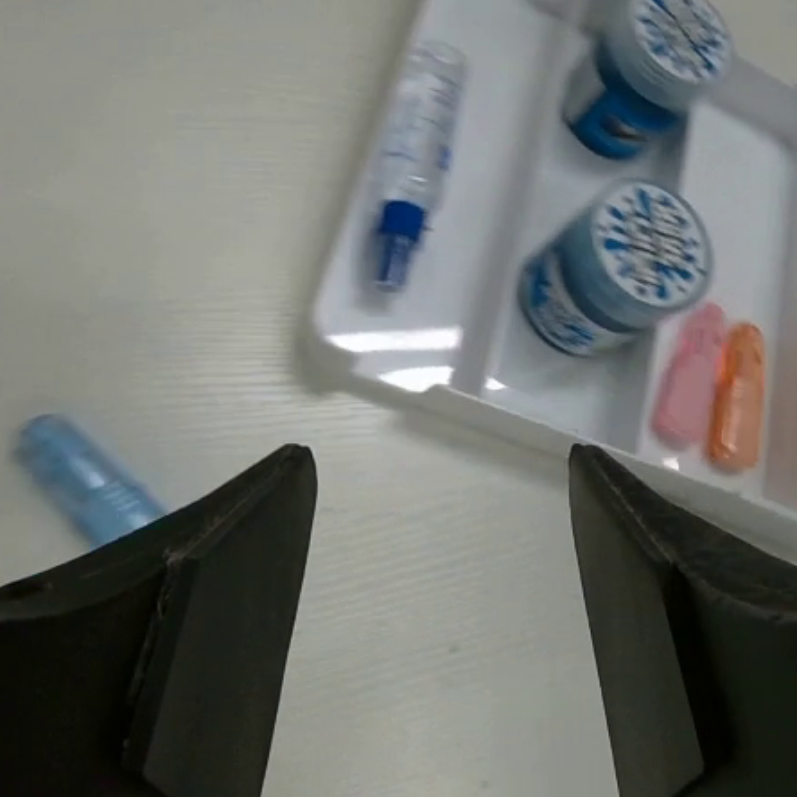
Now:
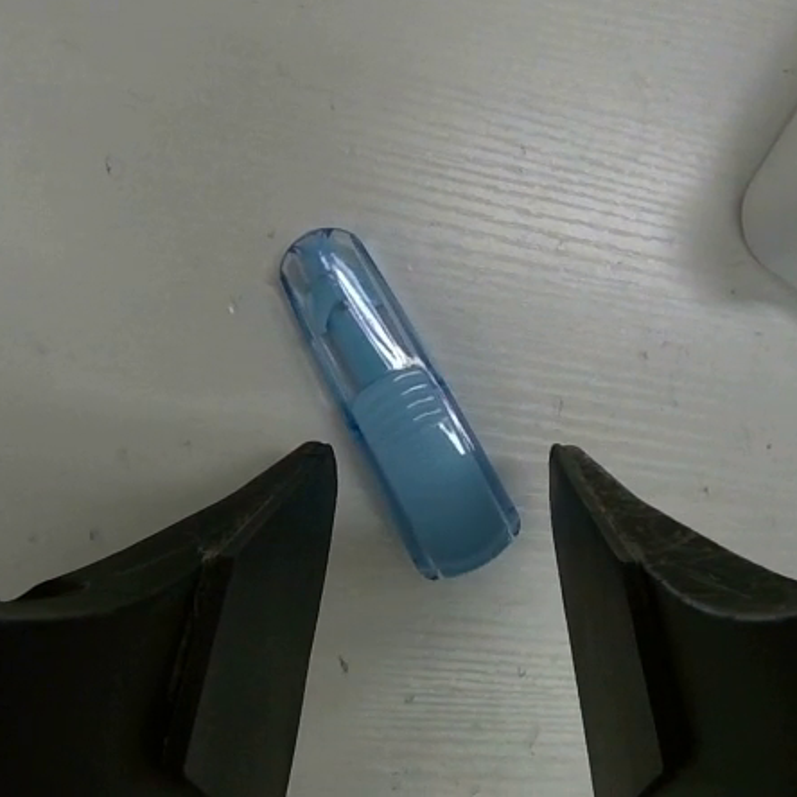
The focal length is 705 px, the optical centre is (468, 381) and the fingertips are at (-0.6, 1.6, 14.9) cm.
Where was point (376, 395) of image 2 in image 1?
[92, 504]
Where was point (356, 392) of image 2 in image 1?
[81, 504]
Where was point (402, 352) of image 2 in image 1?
[104, 476]
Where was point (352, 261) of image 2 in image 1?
[65, 431]
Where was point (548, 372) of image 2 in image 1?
[207, 466]
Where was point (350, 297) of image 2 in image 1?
[63, 452]
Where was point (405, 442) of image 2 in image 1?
[117, 527]
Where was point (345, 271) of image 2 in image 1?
[59, 438]
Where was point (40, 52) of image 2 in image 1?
out of view
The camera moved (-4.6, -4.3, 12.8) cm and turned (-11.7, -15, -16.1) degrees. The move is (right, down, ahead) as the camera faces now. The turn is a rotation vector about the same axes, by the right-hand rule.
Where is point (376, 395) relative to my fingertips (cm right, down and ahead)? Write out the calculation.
In image 1: (92, 504)
Lens distortion: small
Corrected for the turn = (92, 504) rotated by (11.7, 15, 16.1) degrees = (305, 281)
Parallax in y = 281 - 395 = -114 px
Pixels from centre = 281 - 381 = -100 px
Depth = (focal length * move down - pixels from centre * move ahead) / parallax = (705 * (-4.3) - (-100) * 12.8) / (-114) = (-3031.5 - (-1280)) / (-114) = -1751.5 / (-114) = 15.4 cm
Right of the camera = (x - centre x) * depth / focal length = (376 - 468) * 15.4 / 705 = -2.0 cm
Down from the camera = (y - centre y) * depth / focal length = (395 - 381) * 15.4 / 705 = 0.3 cm
Offset = (right, down, depth) - fingertips = (-2.0, 0.3, 15.4) - (-0.6, 1.6, 14.9) = (-1.4, -1.3, 0.5) cm
If I closed now, would that point be between the fingertips? maybe
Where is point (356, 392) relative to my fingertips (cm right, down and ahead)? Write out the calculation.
In image 1: (81, 504)
Lens distortion: small
Corrected for the turn = (81, 504) rotated by (11.7, 15, 16.1) degrees = (296, 279)
Parallax in y = 279 - 392 = -113 px
Pixels from centre = 279 - 381 = -102 px
Depth = (focal length * move down - pixels from centre * move ahead) / parallax = (705 * (-4.3) - (-102) * 12.8) / (-113) = (-3031.5 - (-1305.6)) / (-113) = -1725.9 / (-113) = 15.3 cm
Right of the camera = (x - centre x) * depth / focal length = (356 - 468) * 15.3 / 705 = -2.4 cm
Down from the camera = (y - centre y) * depth / focal length = (392 - 381) * 15.3 / 705 = 0.2 cm
Offset = (right, down, depth) - fingertips = (-2.4, 0.2, 15.3) - (-0.6, 1.6, 14.9) = (-1.8, -1.4, 0.4) cm
If I closed now, would that point be between the fingertips? maybe
